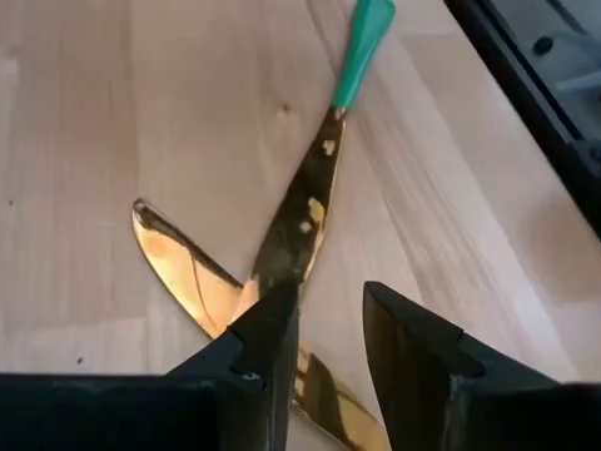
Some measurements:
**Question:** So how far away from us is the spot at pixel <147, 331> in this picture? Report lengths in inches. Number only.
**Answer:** 4.8

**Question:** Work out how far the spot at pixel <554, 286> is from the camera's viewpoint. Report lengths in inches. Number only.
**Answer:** 6.4

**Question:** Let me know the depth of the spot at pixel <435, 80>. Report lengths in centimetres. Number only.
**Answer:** 21.6

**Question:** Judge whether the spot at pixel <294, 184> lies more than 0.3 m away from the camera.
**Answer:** no

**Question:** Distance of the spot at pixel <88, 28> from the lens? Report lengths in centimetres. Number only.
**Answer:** 18.6

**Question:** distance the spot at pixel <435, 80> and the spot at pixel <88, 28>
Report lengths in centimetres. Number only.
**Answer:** 17.4

